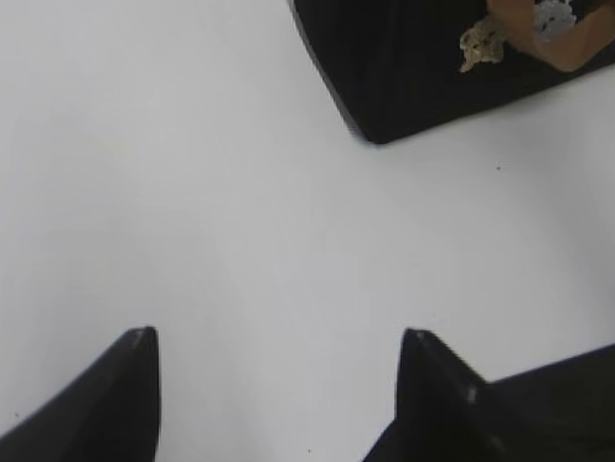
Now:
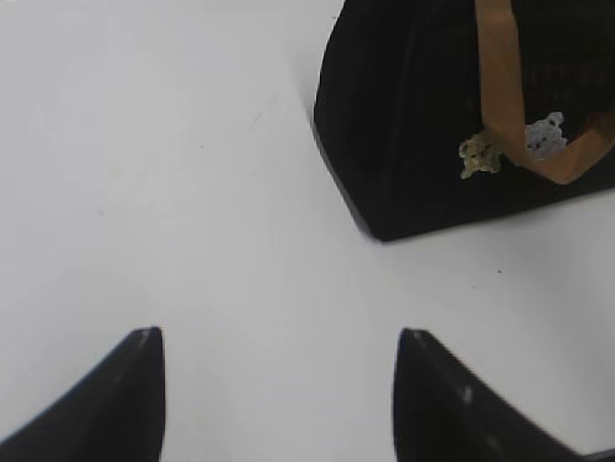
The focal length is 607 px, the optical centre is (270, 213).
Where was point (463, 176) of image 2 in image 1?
[462, 70]
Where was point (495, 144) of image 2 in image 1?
[499, 31]
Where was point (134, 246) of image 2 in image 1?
[109, 169]
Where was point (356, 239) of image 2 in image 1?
[347, 140]
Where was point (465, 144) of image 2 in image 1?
[467, 34]
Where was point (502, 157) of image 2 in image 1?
[506, 43]
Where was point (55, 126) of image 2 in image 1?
[0, 29]
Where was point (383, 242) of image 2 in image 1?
[377, 145]
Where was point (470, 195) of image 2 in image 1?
[469, 88]
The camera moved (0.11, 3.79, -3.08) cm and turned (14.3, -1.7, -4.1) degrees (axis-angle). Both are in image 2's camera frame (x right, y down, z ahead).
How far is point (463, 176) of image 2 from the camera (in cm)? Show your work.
Same point in image 1: (462, 70)
Lens distortion: small
Without the rotation = (462, 70) rotated by (-14.3, 1.7, 4.1) degrees = (481, 238)
Shift in y = 238 - 176 = 62 px
Pixels from centre = 238 - 213 = 25 px
Depth = (focal length · move down - pixels from centre · move ahead) / shift = (607 · 3.79 - 25 · (-3.08)) / 62 = (2300.53 - (-77)) / 62 = 2377.53 / 62 = 38.3 cm
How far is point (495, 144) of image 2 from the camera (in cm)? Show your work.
Same point in image 1: (499, 31)
Lens distortion: small
Without the rotation = (499, 31) rotated by (-14.3, 1.7, 4.1) degrees = (517, 203)
Shift in y = 203 - 144 = 59 px
Pixels from centre = 203 - 213 = -10 px
Depth = (focal length · move down - pixels from centre · move ahead) / shift = (607 · 3.79 - (-10) · (-3.08)) / 59 = (2300.53 - 30.8) / 59 = 2269.73 / 59 = 38.5 cm
